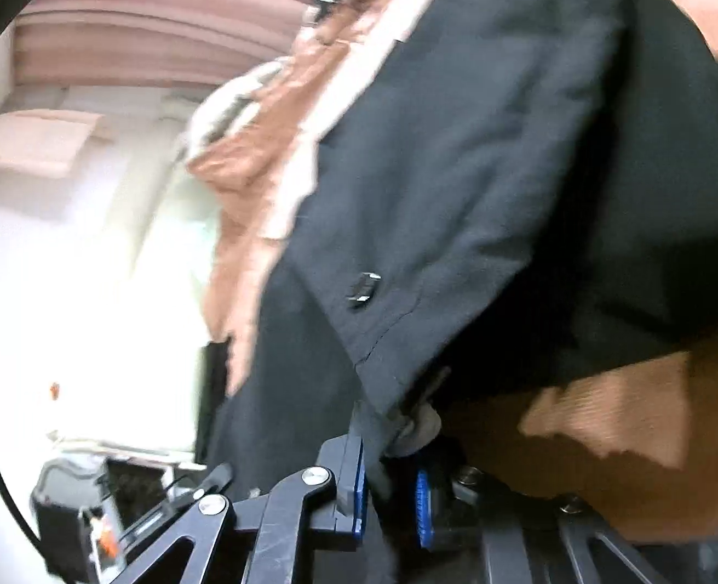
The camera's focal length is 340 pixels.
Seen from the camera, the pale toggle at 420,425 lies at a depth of 8.9 centimetres.
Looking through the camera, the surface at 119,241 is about 120.8 centimetres away.
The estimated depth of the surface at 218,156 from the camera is 102.2 centimetres.
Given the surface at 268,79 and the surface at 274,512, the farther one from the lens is the surface at 268,79.
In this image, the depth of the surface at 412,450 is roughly 8.8 centimetres.
